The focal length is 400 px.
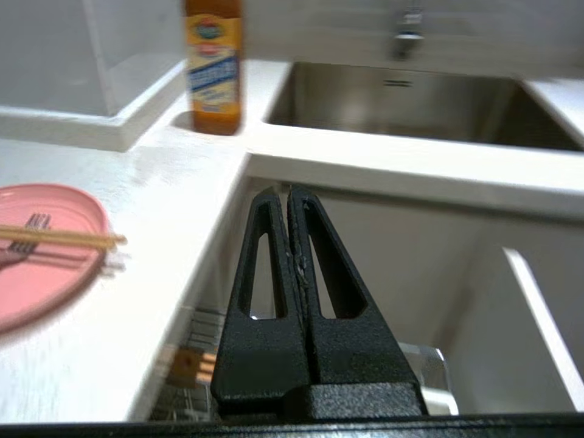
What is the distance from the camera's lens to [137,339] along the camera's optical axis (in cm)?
28.5

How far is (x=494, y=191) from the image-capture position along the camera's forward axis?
0.55m

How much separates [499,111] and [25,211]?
956mm

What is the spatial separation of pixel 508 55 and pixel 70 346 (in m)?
1.12

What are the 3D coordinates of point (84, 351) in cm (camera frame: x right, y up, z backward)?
(-15.1, -9.7, -27.1)

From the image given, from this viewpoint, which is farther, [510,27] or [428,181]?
[510,27]

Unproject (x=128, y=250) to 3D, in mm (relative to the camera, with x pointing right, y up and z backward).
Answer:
(-156, -30, -359)

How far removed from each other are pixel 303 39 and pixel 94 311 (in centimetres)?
92.6

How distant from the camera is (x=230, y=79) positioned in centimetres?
52.8

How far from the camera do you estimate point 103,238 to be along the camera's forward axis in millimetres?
325

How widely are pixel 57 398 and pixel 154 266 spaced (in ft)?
0.43

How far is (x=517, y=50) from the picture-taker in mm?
1005

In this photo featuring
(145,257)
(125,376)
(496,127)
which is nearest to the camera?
(125,376)

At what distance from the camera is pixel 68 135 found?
1.651ft

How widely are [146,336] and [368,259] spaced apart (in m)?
0.45

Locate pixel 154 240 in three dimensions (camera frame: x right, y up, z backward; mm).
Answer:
(-137, -21, -375)

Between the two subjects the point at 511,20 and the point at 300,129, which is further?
the point at 511,20

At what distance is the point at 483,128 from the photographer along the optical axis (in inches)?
37.88

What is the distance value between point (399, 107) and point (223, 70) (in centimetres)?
58.1

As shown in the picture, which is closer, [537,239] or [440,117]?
[537,239]

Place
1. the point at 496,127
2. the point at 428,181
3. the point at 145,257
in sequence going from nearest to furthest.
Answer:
1. the point at 145,257
2. the point at 428,181
3. the point at 496,127

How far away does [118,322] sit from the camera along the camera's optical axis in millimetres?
294

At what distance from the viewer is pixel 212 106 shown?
54.9 centimetres
